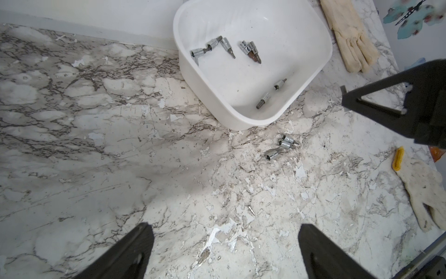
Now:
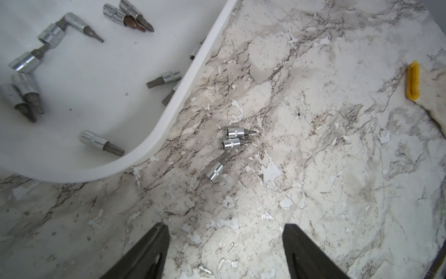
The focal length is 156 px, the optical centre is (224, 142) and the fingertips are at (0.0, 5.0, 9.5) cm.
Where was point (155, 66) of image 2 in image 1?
[255, 82]
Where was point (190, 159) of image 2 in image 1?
[259, 142]
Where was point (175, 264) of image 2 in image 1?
[236, 198]
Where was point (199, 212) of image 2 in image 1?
[256, 175]
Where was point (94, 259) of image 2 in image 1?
[197, 172]
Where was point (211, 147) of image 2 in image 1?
[271, 141]
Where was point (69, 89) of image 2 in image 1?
[211, 75]
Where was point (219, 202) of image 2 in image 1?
[268, 175]
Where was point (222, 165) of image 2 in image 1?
[277, 154]
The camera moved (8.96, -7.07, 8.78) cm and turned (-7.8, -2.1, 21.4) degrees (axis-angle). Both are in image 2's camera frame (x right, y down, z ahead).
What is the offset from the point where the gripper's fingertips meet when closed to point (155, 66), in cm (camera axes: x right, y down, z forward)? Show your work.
Same point in image 1: (255, 82)
Lens distortion: small
With the camera's turn undone = (255, 82) rotated by (7.8, 2.1, -21.4) degrees = (233, 47)
Disparity in x = 233 - 155 = 78 px
Pixels from centre = 233 - 224 = 9 px
Depth = (focal length * move right - pixels from centre * move ahead) / disparity = (156 * 8.96 - 9 * 8.78) / 78 = (1397.76 - 79.02) / 78 = 1318.74 / 78 = 16.9 cm
Right of the camera ~ -7.5 cm
Down from the camera ~ -7.7 cm
From the fingertips = (right, down, depth) - fingertips = (-7.5, -7.7, 16.9) - (0.0, 5.0, 9.5) = (-7.5, -12.7, 7.4) cm
Between the fingers? no
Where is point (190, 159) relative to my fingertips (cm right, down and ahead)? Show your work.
Same point in image 1: (259, 142)
Lens distortion: small
With the camera's turn undone = (259, 142) rotated by (7.8, 2.1, -21.4) degrees = (259, 107)
Disparity in x = 259 - 190 = 69 px
Pixels from centre = 259 - 224 = 35 px
Depth = (focal length * move right - pixels from centre * move ahead) / disparity = (156 * 8.96 - 35 * 8.78) / 69 = (1397.76 - 307.3) / 69 = 1090.46 / 69 = 15.8 cm
Right of the camera = (x - centre x) * depth / focal length = (190 - 224) * 15.8 / 156 = -3.4 cm
Down from the camera = (y - centre y) * depth / focal length = (159 - 142) * 15.8 / 156 = 1.7 cm
From the fingertips = (right, down, depth) - fingertips = (-3.4, 1.7, 15.8) - (0.0, 5.0, 9.5) = (-3.4, -3.3, 6.3) cm
Between the fingers? no
